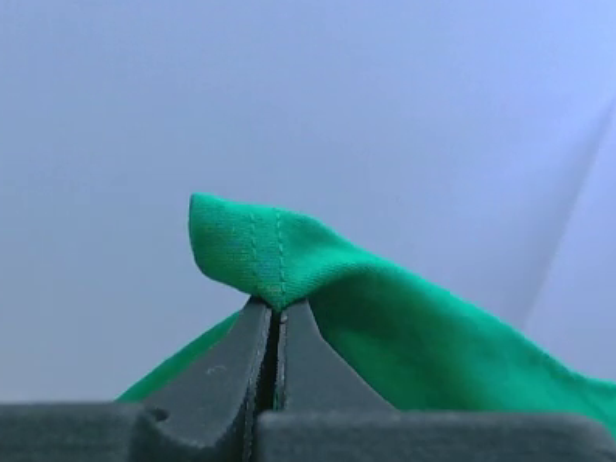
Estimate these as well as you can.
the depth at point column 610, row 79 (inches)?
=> 39.1 in.
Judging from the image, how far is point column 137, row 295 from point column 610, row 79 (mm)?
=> 820 mm.
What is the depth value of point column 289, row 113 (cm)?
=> 74.3 cm.
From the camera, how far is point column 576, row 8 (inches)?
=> 35.8 in.
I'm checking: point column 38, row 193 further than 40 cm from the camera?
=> Yep.
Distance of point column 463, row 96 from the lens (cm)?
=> 86.4 cm.
